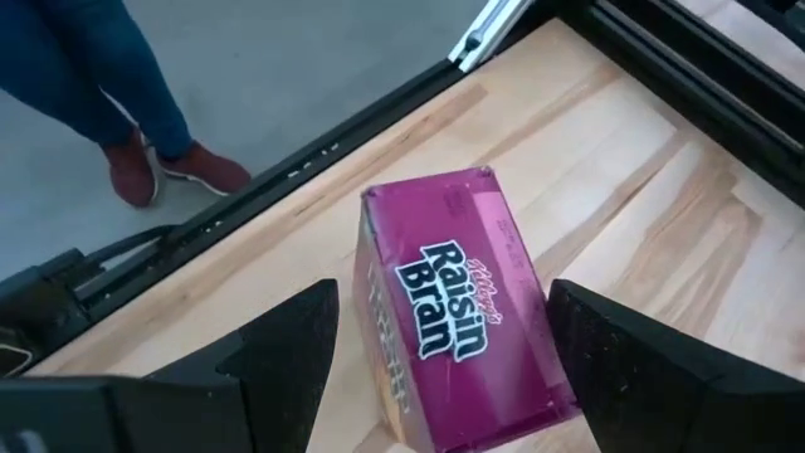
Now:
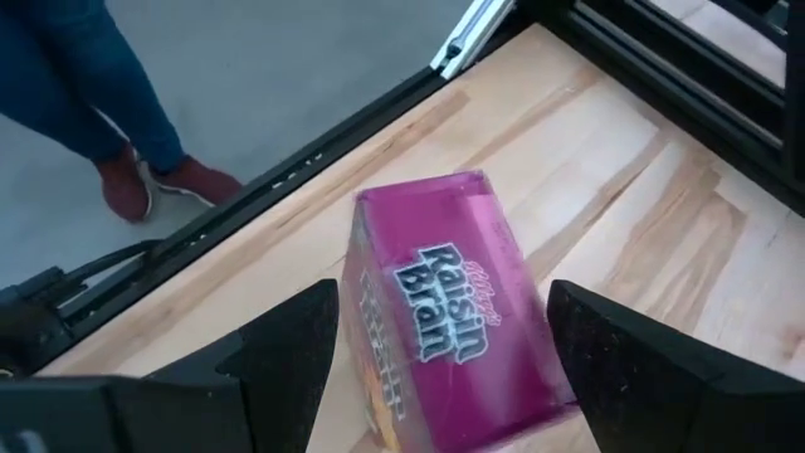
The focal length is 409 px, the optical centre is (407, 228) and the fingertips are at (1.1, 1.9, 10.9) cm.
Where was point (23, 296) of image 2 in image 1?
[43, 277]
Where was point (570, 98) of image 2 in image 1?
[588, 95]
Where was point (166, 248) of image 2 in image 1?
[183, 233]
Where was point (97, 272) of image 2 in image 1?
[115, 255]
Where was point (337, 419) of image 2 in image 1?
[350, 409]
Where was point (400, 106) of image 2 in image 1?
[416, 98]
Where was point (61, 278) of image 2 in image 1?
[80, 260]
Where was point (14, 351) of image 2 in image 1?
[31, 331]
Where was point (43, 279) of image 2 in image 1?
[63, 261]
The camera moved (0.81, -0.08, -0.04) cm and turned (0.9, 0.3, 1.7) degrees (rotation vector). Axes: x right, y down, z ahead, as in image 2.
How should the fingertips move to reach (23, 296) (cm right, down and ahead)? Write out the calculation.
Same point in image 1: (43, 277)
Lens distortion: small
Without the rotation = (43, 277) rotated by (-0.9, -0.3, -1.7) degrees = (40, 295)
Disparity in x = 40 - 23 = 17 px
Pixels from centre = 40 - 407 = -367 px
Depth = (focal length * move right - pixels from centre * move ahead) / disparity = (409 * 0.81 - (-367) * (-0.04)) / 17 = (331.29 - 14.68) / 17 = 316.61 / 17 = 18.6 cm
Right of the camera: about -17.7 cm
Down from the camera: about 3.1 cm
From the fingertips = (right, down, depth) - fingertips = (-17.7, 3.1, 18.6) - (1.1, 1.9, 10.9) = (-18.8, 1.2, 7.7) cm
Would closing now pinch that exact spot? no
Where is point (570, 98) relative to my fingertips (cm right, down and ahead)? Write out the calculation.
Same point in image 1: (588, 95)
Lens distortion: small
Without the rotation = (588, 95) rotated by (-0.9, -0.3, -1.7) degrees = (581, 97)
Disparity in x = 581 - 570 = 11 px
Pixels from centre = 581 - 407 = 174 px
Depth = (focal length * move right - pixels from centre * move ahead) / disparity = (409 * 0.81 - 174 * (-0.04)) / 11 = (331.29 - (-6.96)) / 11 = 338.25 / 11 = 30.8 cm
Right of the camera: about 12.4 cm
Down from the camera: about -9.8 cm
From the fingertips = (right, down, depth) - fingertips = (12.4, -9.8, 30.8) - (1.1, 1.9, 10.9) = (11.3, -11.7, 19.9) cm
Would closing now pinch that exact spot? no
